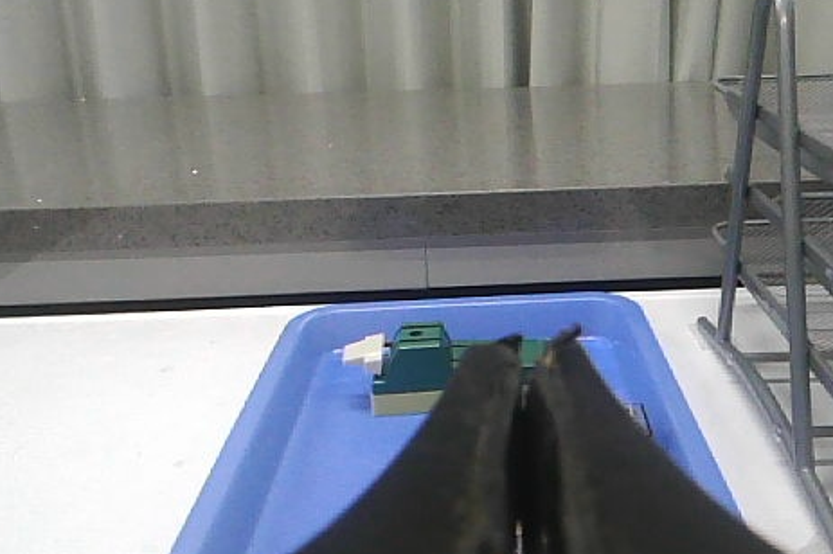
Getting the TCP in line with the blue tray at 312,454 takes 0.12 metres left and 0.25 metres down.
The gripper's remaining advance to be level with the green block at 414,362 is 0.38 metres.
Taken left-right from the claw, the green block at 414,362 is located 0.06 metres left.
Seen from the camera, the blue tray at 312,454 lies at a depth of 0.52 metres.
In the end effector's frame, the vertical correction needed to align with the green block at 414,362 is 0.22 metres down.
